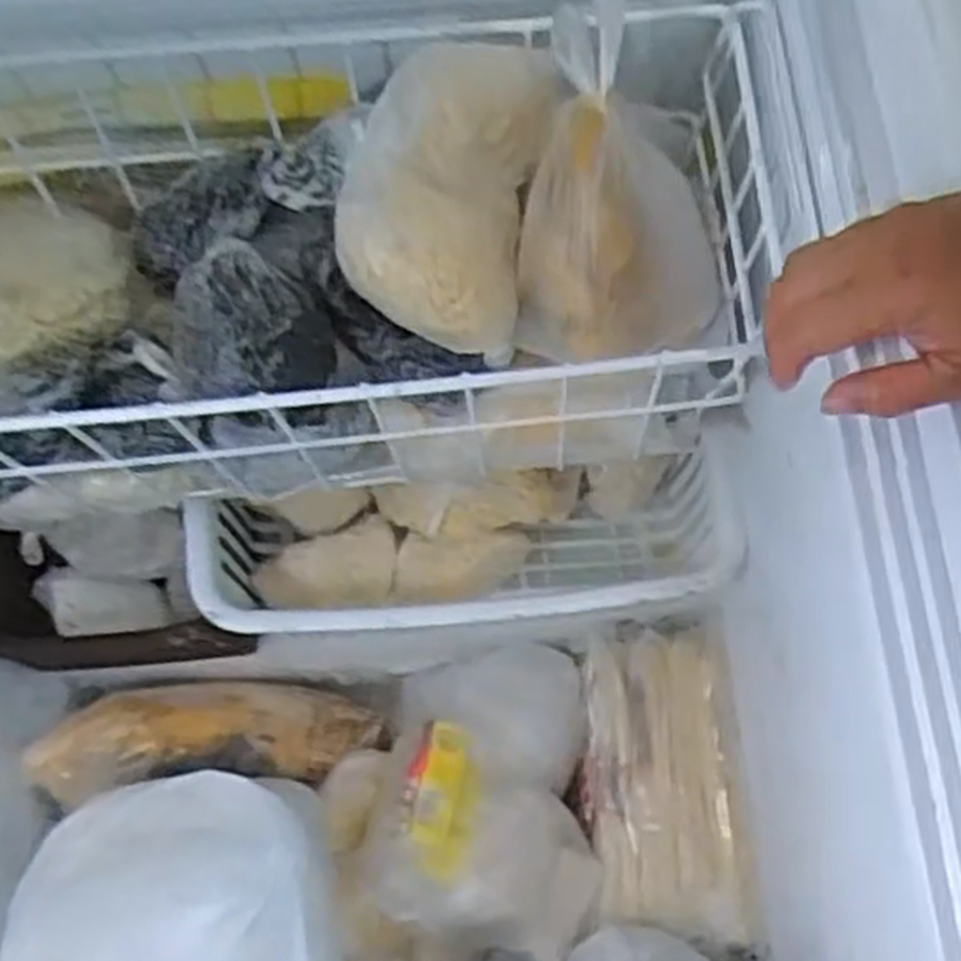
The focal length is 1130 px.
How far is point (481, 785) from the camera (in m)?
0.811
